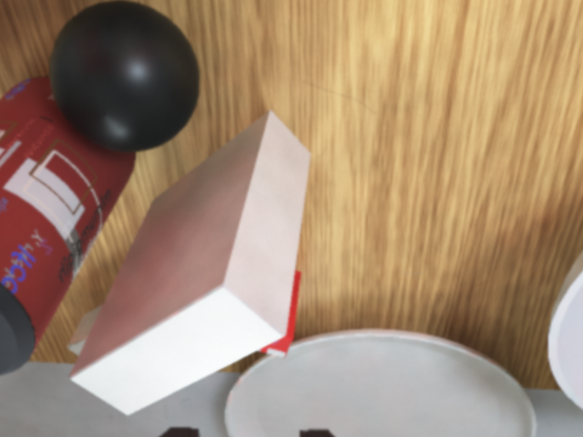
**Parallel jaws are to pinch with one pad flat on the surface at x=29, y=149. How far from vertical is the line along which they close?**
~90°.

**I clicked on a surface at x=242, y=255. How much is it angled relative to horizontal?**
~90°.

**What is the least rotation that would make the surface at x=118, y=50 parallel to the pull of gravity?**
~43°.

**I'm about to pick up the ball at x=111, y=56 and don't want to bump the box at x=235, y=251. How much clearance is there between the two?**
~2.4cm.

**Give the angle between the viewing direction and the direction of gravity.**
~38°.

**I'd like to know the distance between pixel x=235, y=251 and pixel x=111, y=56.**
~8.1cm.

